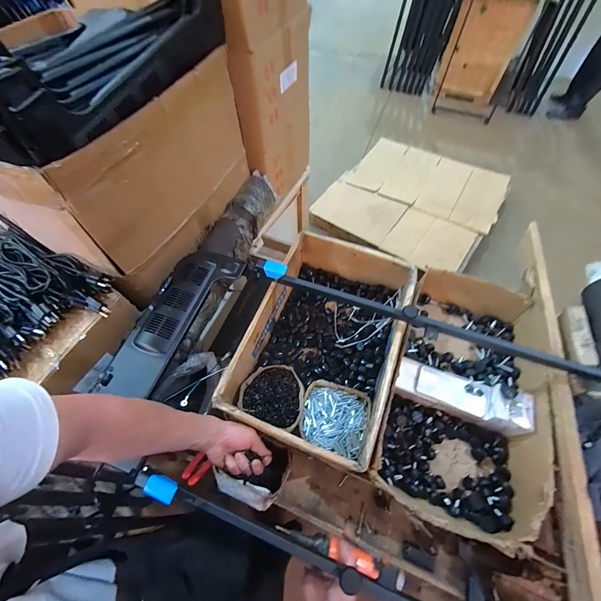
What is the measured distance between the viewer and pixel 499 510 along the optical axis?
62.4 centimetres

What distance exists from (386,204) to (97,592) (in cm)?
205.2

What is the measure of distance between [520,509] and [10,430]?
883 millimetres

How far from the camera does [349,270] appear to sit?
2.972 feet

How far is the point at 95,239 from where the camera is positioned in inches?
22.95

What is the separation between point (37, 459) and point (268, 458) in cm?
41.1

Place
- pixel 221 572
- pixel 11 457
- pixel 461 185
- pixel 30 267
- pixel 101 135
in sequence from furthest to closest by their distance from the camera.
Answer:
pixel 461 185 → pixel 30 267 → pixel 221 572 → pixel 101 135 → pixel 11 457

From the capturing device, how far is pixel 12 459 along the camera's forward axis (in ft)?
0.904

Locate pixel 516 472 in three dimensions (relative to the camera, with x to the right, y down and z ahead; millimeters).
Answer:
(506, 401, 677)

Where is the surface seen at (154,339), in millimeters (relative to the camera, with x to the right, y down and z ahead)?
(-315, 85, 628)

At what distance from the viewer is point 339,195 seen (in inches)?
76.82

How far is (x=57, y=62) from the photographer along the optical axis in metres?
0.463

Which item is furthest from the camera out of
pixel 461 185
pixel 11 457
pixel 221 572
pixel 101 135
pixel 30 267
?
pixel 461 185

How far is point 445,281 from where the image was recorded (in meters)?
0.849

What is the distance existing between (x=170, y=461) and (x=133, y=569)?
405mm

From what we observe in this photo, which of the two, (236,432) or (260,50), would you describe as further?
(260,50)

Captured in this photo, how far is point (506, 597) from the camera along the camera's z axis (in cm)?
63.3

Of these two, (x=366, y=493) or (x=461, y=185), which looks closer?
(x=366, y=493)

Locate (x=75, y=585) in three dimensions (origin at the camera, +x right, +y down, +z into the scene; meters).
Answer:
(-0.220, 0.279, 0.283)

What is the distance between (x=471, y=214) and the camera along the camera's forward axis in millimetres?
1859

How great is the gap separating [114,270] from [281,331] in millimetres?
454

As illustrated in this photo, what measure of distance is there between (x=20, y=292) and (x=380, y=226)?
5.613 ft

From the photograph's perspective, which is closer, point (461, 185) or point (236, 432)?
point (236, 432)
